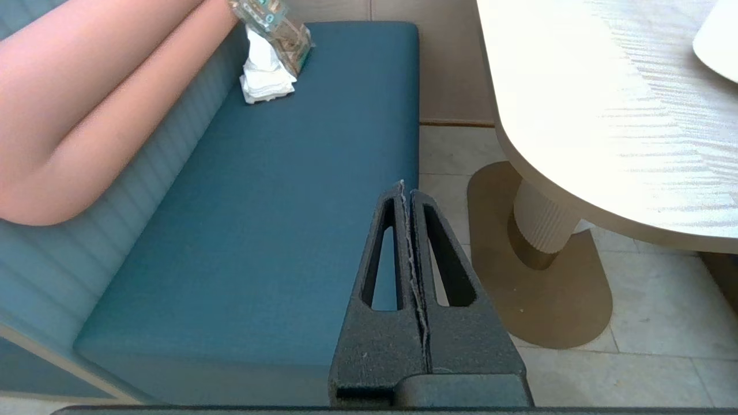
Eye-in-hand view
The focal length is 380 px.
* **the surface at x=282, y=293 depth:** 24 inches
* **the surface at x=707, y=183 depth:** 14 inches
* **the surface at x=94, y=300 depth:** 25 inches
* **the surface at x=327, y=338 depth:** 22 inches
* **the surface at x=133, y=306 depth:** 24 inches
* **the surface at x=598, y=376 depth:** 38 inches
